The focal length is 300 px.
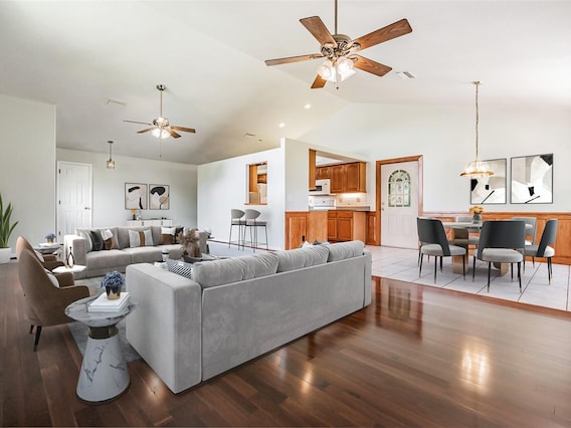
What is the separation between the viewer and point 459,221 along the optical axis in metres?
5.95

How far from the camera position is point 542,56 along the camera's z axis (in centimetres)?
347

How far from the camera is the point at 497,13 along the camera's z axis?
2.83m

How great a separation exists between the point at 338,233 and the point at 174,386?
754 centimetres

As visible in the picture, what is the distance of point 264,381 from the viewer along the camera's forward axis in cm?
193

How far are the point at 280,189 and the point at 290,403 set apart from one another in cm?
555

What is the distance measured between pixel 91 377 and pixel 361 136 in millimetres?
8332

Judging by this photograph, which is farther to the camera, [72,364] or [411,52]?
[411,52]

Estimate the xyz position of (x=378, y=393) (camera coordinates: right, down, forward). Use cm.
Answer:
(56, 109, 182)

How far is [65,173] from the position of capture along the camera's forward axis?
8.33 m

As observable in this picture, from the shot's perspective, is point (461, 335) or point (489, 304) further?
point (489, 304)

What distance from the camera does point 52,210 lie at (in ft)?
20.8

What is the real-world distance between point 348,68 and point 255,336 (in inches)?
98.3

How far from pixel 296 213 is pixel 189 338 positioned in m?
5.39

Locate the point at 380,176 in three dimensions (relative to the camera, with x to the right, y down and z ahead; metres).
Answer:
(2.64, -1.05, 8.32)

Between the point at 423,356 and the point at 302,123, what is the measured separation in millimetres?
7711

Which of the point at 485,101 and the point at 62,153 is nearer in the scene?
the point at 485,101

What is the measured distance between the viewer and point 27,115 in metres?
5.99

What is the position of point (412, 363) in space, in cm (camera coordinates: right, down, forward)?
(93, 109, 218)

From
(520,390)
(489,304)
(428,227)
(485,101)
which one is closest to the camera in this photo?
(520,390)

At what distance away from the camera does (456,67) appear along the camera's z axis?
423 centimetres

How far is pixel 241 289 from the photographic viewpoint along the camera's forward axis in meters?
2.10

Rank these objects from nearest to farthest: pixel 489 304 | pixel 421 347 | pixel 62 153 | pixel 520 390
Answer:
1. pixel 520 390
2. pixel 421 347
3. pixel 489 304
4. pixel 62 153
